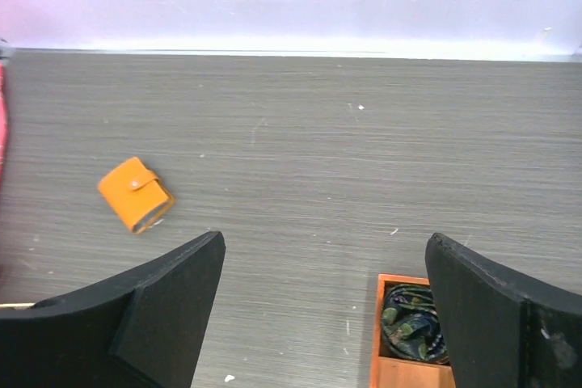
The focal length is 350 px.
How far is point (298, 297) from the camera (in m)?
0.445
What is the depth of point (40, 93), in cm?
63.9
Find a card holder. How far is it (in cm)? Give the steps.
Location: (139, 198)
Edges: (114, 211), (157, 177)
Apparent size = sqrt((157 - 114)**2 + (211 - 177)**2) = 55 px
True size ~ 7.6 cm
Distance = focal length * true size / apparent size = 350 * 7.6 / 55 = 48.4 cm
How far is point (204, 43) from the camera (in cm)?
63.1
